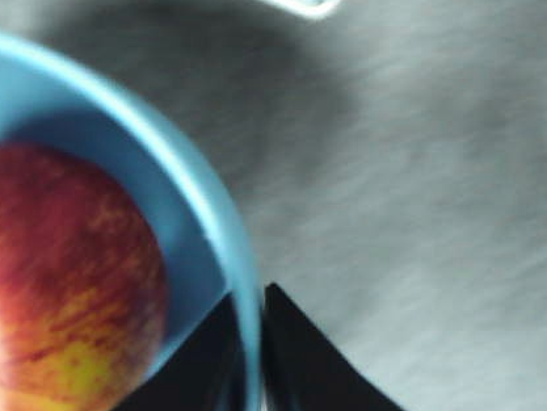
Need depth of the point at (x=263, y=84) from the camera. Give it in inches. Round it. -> 6 inches
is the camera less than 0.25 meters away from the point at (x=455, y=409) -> yes
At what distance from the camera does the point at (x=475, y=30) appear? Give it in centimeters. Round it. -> 14 centimeters
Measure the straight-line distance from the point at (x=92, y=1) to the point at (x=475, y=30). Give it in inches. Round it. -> 4 inches
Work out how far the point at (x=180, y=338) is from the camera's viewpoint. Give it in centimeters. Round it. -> 14 centimeters
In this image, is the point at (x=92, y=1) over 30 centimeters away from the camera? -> no
